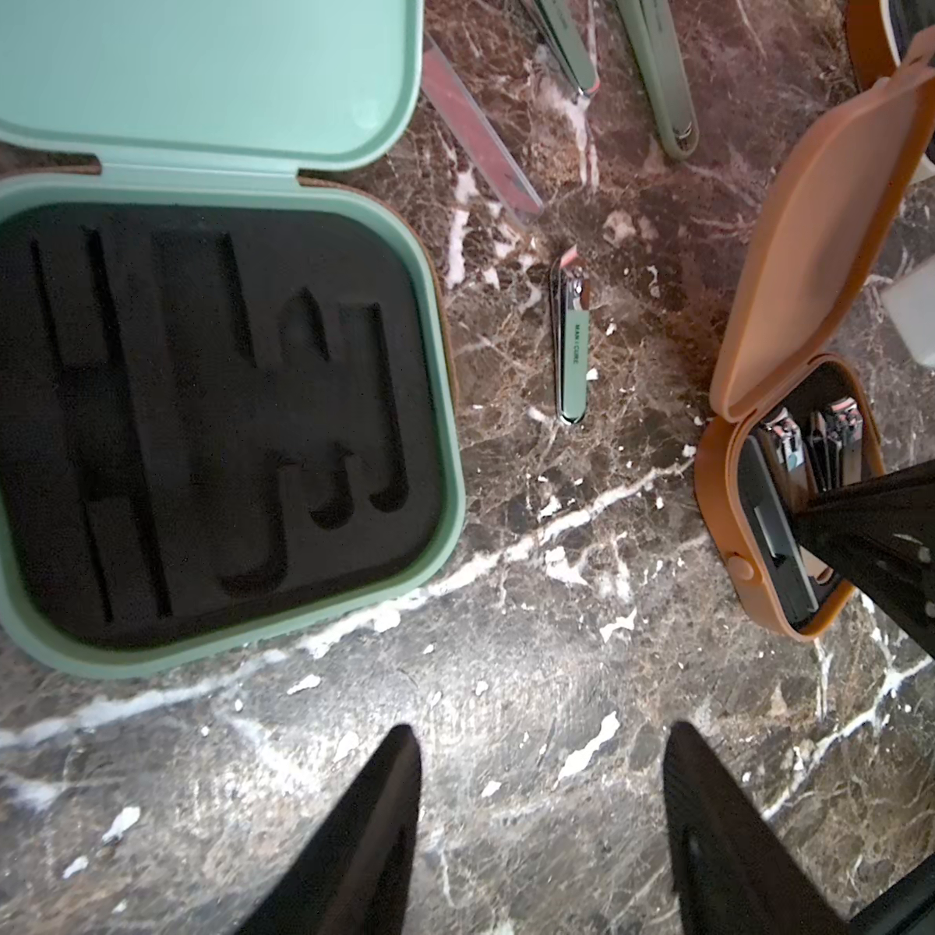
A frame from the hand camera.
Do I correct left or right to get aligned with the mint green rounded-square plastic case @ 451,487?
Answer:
left
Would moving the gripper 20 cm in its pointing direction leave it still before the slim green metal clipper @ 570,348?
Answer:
no
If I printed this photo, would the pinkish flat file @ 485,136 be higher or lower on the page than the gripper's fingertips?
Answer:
higher
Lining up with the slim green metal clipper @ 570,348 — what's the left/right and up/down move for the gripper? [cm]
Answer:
right: 1.2 cm, then up: 3.4 cm
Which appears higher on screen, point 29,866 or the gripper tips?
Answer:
the gripper tips
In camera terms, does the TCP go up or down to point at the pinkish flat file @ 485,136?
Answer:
up
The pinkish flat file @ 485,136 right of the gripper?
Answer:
no
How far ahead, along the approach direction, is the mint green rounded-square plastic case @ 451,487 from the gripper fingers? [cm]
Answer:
~7.7 cm
